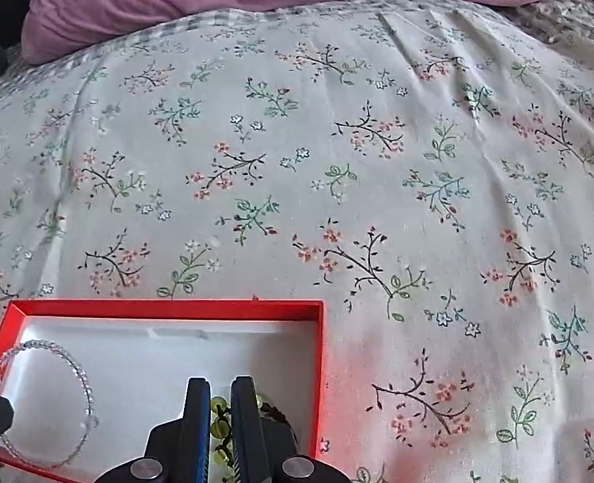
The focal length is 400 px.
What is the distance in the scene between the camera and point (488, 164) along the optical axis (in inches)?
10.88

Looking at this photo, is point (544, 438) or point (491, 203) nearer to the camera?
point (544, 438)

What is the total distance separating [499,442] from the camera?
0.547ft

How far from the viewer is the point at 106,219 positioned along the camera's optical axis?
288mm

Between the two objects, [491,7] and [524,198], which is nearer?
[524,198]

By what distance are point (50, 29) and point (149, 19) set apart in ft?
0.529

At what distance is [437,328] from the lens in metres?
0.214

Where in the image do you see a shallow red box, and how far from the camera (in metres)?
(154, 309), 0.185 metres

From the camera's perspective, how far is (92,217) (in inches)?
11.45

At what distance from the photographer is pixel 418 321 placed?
21.9cm

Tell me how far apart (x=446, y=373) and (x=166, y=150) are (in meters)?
0.260

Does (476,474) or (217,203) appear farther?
(217,203)

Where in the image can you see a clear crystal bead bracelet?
(82, 380)

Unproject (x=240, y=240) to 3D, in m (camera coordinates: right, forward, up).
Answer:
(-0.037, 0.260, 0.001)

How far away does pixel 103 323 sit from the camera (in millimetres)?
192

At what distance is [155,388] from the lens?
0.175 meters

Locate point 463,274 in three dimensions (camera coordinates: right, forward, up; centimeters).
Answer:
(10.2, 23.1, -1.8)

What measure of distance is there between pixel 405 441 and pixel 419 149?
0.674 ft

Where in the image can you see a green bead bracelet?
(218, 404)

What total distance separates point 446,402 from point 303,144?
0.675 feet
